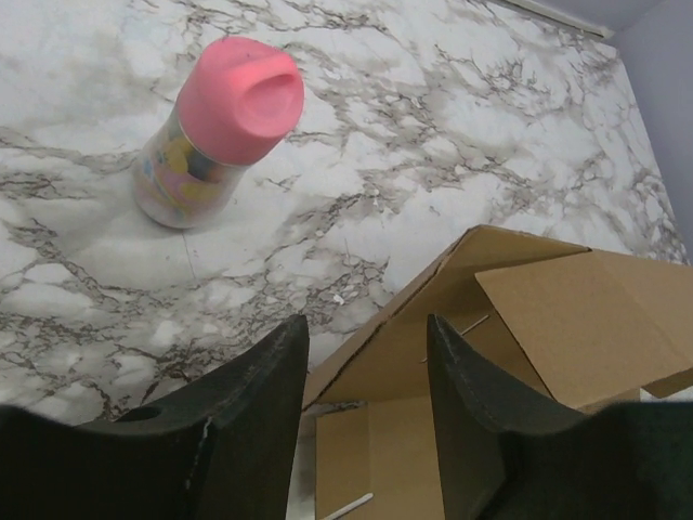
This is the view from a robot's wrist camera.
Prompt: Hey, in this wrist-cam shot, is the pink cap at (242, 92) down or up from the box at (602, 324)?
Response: up

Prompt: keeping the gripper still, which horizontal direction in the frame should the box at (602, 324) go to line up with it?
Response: left

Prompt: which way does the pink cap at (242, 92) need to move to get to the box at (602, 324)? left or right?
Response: right

